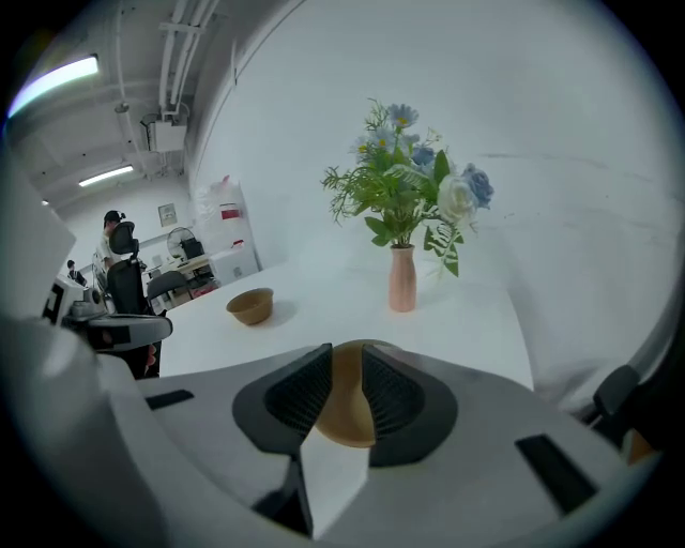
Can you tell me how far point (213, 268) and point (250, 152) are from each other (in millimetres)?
794

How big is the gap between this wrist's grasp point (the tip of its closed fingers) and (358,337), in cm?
17.8

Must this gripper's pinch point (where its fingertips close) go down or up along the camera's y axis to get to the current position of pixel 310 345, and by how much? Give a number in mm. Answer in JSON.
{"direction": "down", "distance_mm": 82}

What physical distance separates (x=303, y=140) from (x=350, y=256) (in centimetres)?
48.5

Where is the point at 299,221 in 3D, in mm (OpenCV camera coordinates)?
(-202, -208, 682)

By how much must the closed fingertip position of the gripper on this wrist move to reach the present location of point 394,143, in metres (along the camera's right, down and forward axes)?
(0.057, -0.180, 0.031)

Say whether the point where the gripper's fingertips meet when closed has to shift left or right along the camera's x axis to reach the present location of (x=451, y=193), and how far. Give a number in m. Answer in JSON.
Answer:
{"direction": "right", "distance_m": 0.091}

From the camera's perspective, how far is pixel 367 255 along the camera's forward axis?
52.5 cm

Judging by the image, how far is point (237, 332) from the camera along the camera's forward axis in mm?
310

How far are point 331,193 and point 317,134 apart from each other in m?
0.227

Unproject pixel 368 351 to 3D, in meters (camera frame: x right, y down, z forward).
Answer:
(0.015, 0.053, 0.095)

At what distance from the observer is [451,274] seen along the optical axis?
1.245 feet

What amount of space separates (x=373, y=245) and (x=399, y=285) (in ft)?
0.742

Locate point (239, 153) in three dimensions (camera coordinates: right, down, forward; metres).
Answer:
(-0.732, -0.794, 0.859)

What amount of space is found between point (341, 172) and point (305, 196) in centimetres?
20.1

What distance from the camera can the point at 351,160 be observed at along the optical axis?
439 mm

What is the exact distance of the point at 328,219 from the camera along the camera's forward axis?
578 mm

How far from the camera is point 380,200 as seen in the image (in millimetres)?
196

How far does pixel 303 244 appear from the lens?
2.357 ft

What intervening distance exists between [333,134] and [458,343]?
2.102 feet

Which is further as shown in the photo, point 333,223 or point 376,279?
point 333,223

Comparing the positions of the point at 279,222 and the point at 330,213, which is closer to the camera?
the point at 330,213

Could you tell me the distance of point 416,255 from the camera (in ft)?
1.379

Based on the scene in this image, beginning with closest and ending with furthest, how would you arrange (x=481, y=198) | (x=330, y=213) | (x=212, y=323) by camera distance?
(x=481, y=198) < (x=212, y=323) < (x=330, y=213)

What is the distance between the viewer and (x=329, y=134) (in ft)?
1.469

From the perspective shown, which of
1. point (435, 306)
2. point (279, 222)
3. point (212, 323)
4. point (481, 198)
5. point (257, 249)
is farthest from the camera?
point (257, 249)

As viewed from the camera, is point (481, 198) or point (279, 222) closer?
point (481, 198)
